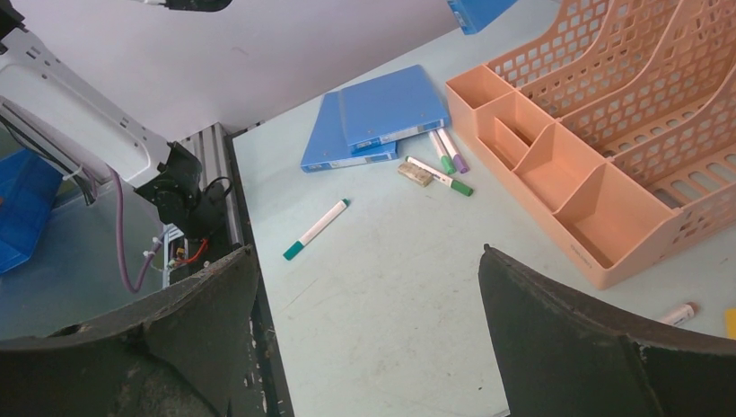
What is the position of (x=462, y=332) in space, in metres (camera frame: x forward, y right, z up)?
(0.415, 0.102, -0.133)

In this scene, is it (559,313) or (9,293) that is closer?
(559,313)

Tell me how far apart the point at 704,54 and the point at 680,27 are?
0.226ft

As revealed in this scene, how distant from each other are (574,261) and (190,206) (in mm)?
505

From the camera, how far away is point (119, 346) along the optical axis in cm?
6.7

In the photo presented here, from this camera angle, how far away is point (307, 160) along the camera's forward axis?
650mm

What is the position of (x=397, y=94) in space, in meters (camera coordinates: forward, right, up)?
(0.682, 0.052, 0.200)

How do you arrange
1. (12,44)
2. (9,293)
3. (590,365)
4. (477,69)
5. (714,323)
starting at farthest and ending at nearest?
(9,293), (477,69), (12,44), (714,323), (590,365)

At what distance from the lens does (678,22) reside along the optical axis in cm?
40.7

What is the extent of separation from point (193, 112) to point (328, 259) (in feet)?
1.667

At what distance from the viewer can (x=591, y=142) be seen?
0.491 meters

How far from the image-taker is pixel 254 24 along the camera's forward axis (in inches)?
29.41

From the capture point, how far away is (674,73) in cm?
45.9

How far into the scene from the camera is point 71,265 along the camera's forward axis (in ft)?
2.250

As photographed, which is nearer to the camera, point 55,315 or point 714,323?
point 714,323

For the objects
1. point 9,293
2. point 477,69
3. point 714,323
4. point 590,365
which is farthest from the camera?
point 9,293

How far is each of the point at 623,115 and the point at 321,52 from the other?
58.5cm

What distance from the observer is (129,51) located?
0.706m

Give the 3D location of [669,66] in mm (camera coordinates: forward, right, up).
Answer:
(451, 357, 167)

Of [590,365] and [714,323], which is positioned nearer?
[590,365]

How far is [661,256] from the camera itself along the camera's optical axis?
38.9 cm

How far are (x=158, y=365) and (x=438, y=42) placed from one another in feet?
2.717

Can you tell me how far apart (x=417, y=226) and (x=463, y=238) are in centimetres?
6.5
